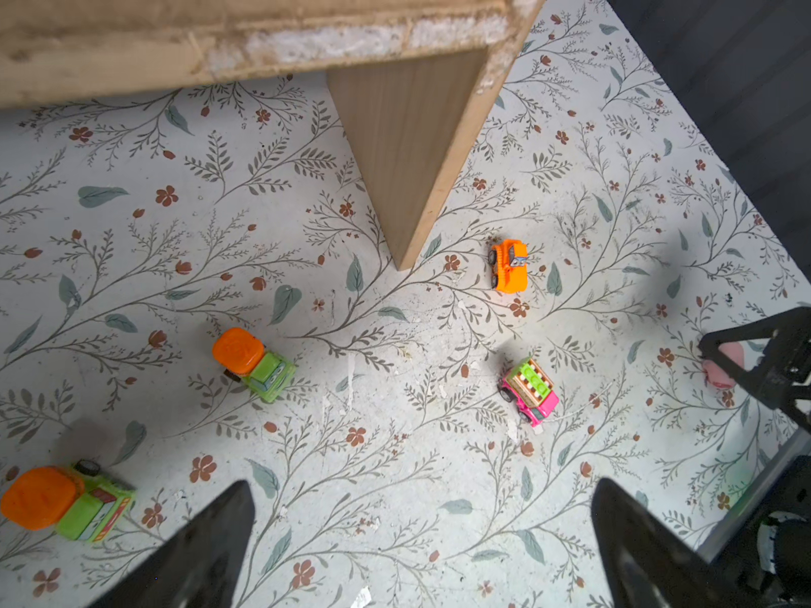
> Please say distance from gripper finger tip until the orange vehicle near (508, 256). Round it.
It measures 10 inches.
